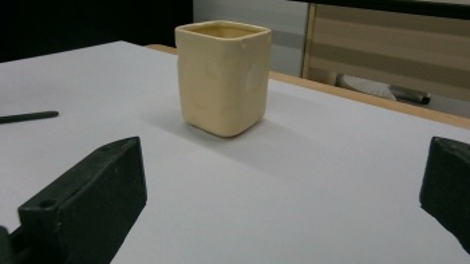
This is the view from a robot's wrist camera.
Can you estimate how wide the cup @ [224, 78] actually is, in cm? 9.8 cm.
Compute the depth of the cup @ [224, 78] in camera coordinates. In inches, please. 11.0 in.
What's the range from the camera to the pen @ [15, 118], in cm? 33.3 cm.
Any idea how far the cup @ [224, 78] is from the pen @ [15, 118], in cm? 25.6 cm.
